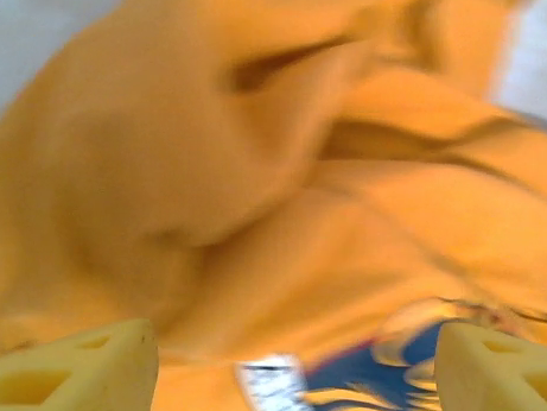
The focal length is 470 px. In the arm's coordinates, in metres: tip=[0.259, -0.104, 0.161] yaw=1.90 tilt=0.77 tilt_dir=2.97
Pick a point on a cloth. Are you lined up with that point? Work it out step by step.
Cloth: pixel (262, 163)
Where the gripper would land if lowered straight down: (197, 310)
Offset right in the image ≈ 0.022 m
Offset up in the image ≈ 0.056 m
Image right, in the arm's axes = (cos(yaw), sin(yaw)) = (cos(1.90), sin(1.90)) = (-0.323, 0.946)
Image up, in the arm's axes = (-sin(yaw), cos(yaw)) = (-0.946, -0.323)
Move = offset right · image right + offset up · image up = 0.022 · (-0.323, 0.946) + 0.056 · (-0.946, -0.323) = (-0.060, 0.003) m
New position = tip + move = (0.259, -0.104) + (-0.060, 0.003) = (0.199, -0.101) m
Distance to move = √((-0.060)² + 0.003²) = 0.060 m
Lined up (within 0.02 m)? 0.060 ≥ 0.02, so no
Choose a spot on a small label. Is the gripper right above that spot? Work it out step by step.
Small label: pixel (273, 383)
Where the gripper would land if lowered straight down: (197, 310)
Offset right in the image ≈ 0.036 m
Offset up in the image ≈ -0.030 m
Image right, in the arm's axes = (cos(yaw), sin(yaw)) = (cos(1.90), sin(1.90)) = (-0.323, 0.946)
Image up, in the arm's axes = (-sin(yaw), cos(yaw)) = (-0.946, -0.323)
Move = offset right · image right + offset up · image up = 0.036 · (-0.323, 0.946) + (-0.030) · (-0.946, -0.323) = (0.017, 0.044) m
New position = tip + move = (0.259, -0.104) + (0.017, 0.044) = (0.276, -0.060) m
Distance to move = √(0.017² + 0.044²) = 0.047 m
Lined up (within 0.02 m)? 0.047 ≥ 0.02, so no
